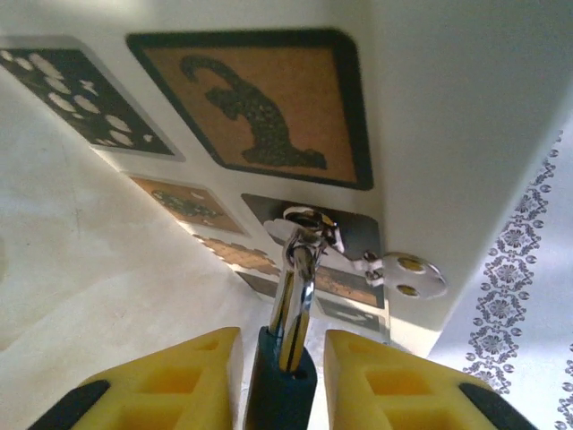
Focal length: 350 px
1. How far does the small blue padlock at column 279, row 392 sit from the gripper fingertips (meters)?
0.018
